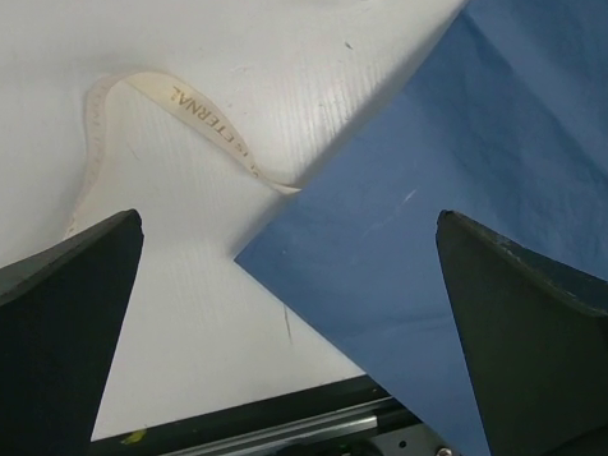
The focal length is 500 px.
Projected onto the approach axis, the distance from the fingertips to the cream ribbon near (175, 96) comes to nineteen centimetres.
The axial distance from the jaws to the blue paper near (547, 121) is twenty-one centimetres.
Taken left-right from the claw, the cream ribbon near (175, 96) is located nine centimetres left.
To line up with the blue paper, the gripper must shift right.
